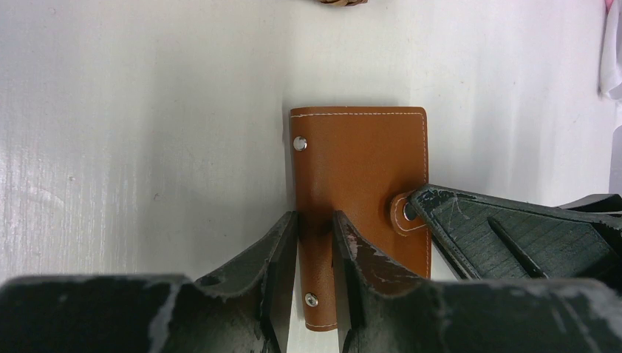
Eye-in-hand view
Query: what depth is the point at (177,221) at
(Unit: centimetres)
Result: approximately 12.0 cm
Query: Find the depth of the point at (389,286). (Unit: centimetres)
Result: approximately 6.6 cm
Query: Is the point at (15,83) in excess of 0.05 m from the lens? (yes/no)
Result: yes
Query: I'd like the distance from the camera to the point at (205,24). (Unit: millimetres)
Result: approximately 121 mm
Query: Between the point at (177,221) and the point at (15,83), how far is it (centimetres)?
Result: approximately 6.3 cm
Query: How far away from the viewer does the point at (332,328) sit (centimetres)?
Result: approximately 15.4 cm
